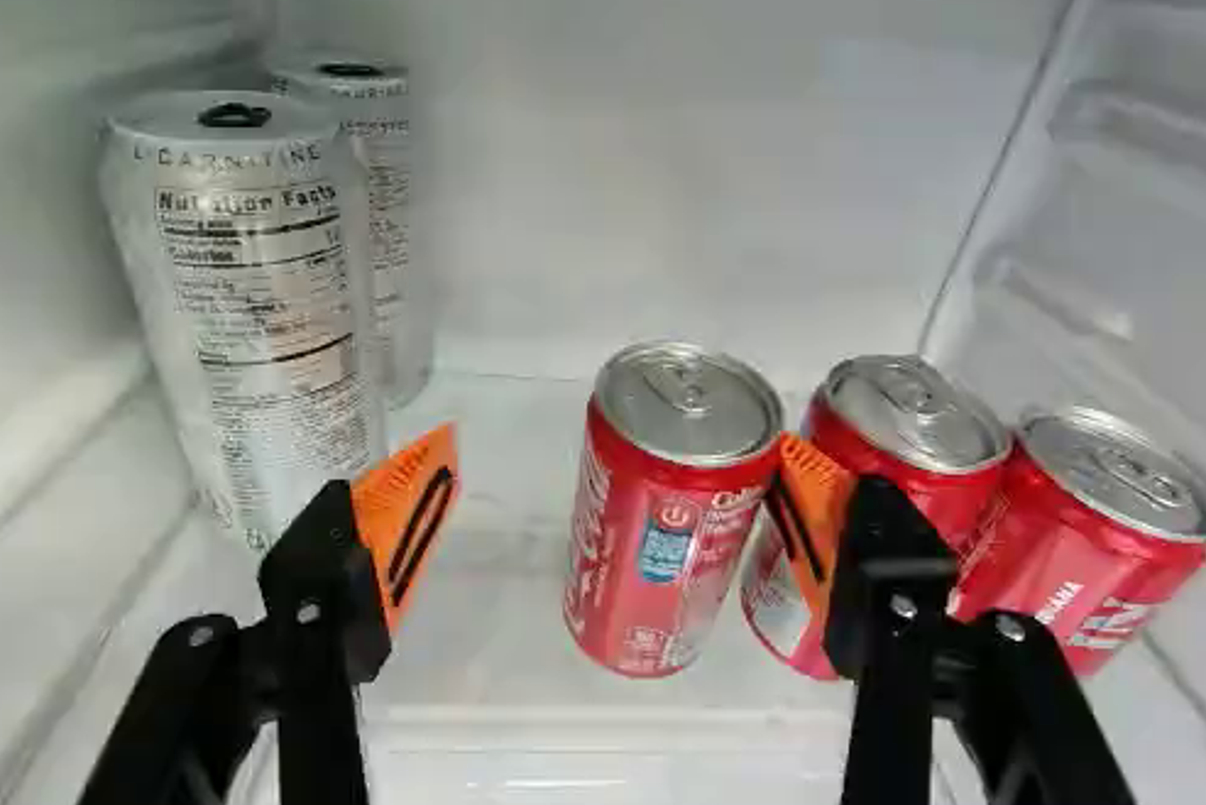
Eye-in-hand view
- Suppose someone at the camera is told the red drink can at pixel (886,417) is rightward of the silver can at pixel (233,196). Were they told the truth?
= yes
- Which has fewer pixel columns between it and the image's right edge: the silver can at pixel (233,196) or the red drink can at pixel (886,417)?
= the red drink can
